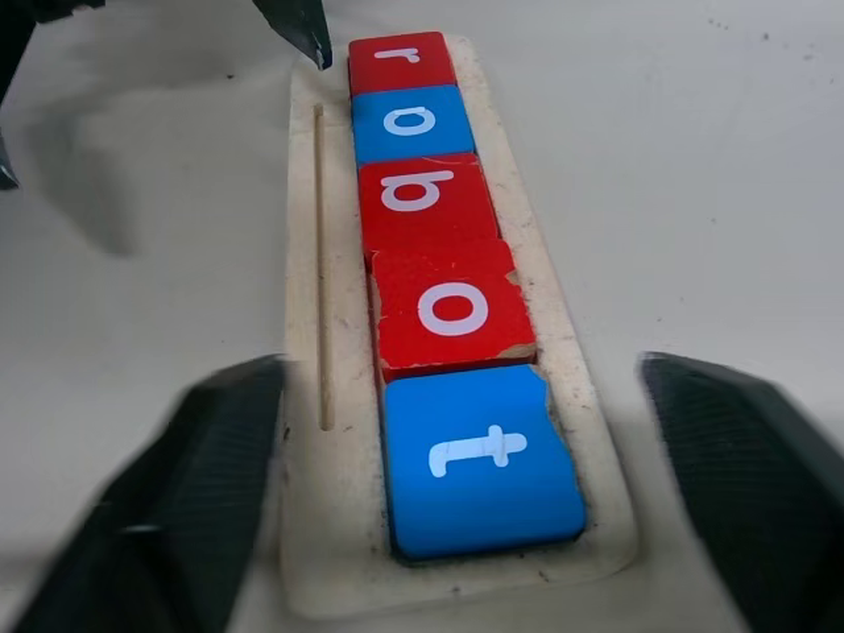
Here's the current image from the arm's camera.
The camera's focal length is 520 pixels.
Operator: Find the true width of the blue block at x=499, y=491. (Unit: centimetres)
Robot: That'd be about 3.0 centimetres.
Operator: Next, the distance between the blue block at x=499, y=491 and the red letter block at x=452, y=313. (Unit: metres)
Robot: Straight line: 0.036 metres.
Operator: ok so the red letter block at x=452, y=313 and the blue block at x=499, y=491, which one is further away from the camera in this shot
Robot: I think the red letter block.
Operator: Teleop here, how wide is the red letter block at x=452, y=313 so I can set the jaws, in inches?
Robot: About 1.2 inches across.
